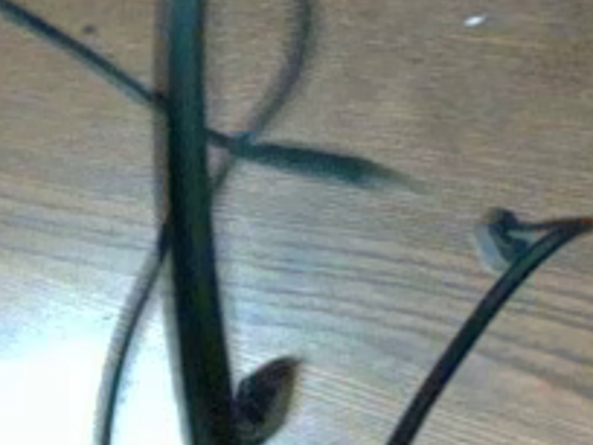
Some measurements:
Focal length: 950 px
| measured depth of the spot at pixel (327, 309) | 325 millimetres. |
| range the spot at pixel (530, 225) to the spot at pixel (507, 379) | 50 millimetres. |
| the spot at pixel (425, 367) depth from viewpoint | 311 millimetres. |
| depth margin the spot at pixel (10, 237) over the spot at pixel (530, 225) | 103 millimetres. |
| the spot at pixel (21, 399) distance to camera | 403 millimetres. |
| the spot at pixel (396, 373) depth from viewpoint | 316 millimetres. |
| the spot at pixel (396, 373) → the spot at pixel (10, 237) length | 175 millimetres. |
